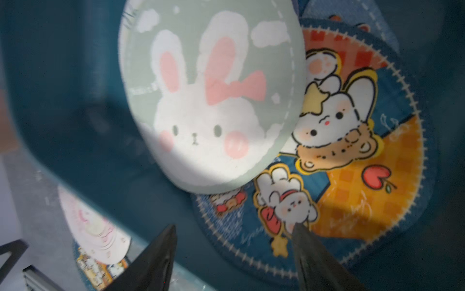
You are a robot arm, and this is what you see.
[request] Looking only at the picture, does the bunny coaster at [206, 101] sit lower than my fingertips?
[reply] No.
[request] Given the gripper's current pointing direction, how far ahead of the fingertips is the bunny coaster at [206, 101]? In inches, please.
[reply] Still 2.5 inches.
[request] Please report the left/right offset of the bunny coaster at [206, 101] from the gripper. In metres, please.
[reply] Approximately 0.021 metres left.
